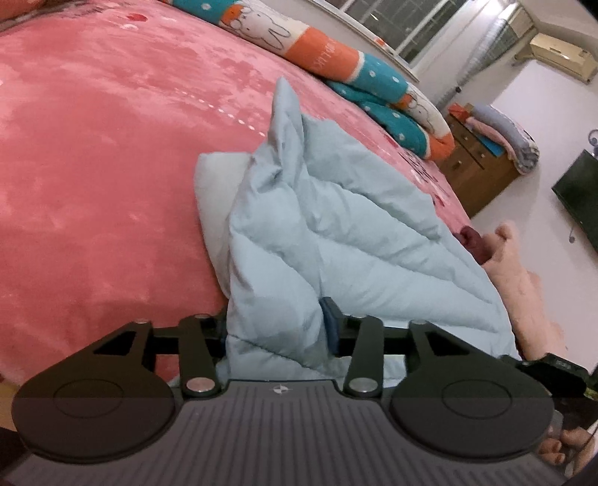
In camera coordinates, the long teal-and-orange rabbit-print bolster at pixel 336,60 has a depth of 83 centimetres.
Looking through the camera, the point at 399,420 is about 5 centimetres away.
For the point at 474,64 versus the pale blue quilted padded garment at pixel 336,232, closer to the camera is the pale blue quilted padded garment at pixel 336,232.
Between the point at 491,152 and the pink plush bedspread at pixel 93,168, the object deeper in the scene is the point at 491,152.
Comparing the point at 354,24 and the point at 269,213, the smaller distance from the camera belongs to the point at 269,213.
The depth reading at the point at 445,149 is 100 centimetres.
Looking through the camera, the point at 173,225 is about 22 centimetres away.
